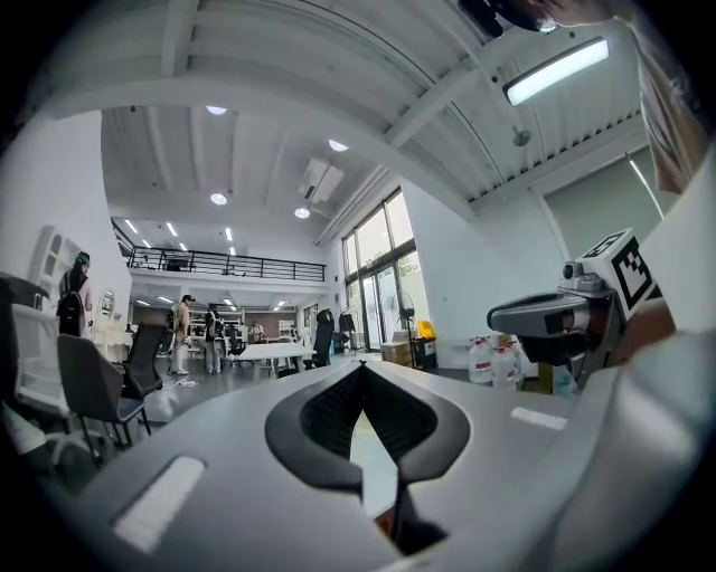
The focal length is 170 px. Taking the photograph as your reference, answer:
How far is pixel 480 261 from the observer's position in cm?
229.6

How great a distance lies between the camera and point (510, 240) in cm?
190.6

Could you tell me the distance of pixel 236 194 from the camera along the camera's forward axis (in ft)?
14.970

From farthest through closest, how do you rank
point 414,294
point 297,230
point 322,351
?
point 297,230 → point 414,294 → point 322,351

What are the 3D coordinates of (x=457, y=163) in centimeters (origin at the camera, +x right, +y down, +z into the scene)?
(116.2, -141.6, 159.7)

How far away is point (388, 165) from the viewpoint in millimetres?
1409

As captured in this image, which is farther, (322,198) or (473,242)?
(322,198)

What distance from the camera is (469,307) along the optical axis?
2411 mm

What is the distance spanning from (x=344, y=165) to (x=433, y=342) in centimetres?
486.5

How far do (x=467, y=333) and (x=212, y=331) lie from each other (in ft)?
15.525

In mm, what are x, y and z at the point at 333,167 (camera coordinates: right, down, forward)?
(-659, -3053, 3926)

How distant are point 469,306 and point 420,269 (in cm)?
143.5

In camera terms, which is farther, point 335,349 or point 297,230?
point 297,230

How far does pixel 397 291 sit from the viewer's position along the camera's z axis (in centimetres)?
409.1

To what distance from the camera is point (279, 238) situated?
19.602ft

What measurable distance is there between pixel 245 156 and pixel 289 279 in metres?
4.043

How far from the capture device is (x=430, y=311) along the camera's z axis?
2.991 metres

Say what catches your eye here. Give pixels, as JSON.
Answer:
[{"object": "railed balcony", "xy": [225, 265]}]
